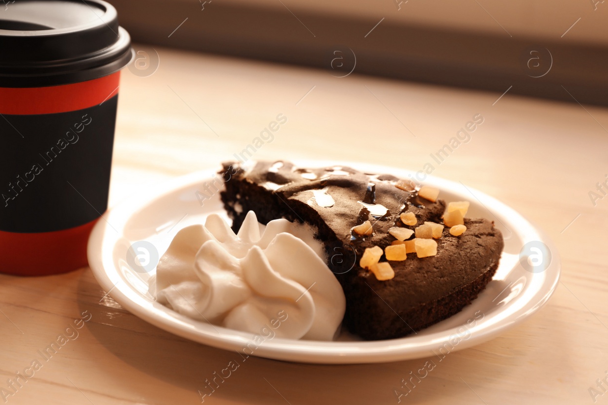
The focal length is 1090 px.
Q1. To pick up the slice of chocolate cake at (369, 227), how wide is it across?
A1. Around 66 millimetres

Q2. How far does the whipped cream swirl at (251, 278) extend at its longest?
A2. Around 75 millimetres

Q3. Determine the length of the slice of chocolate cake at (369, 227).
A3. Around 119 millimetres

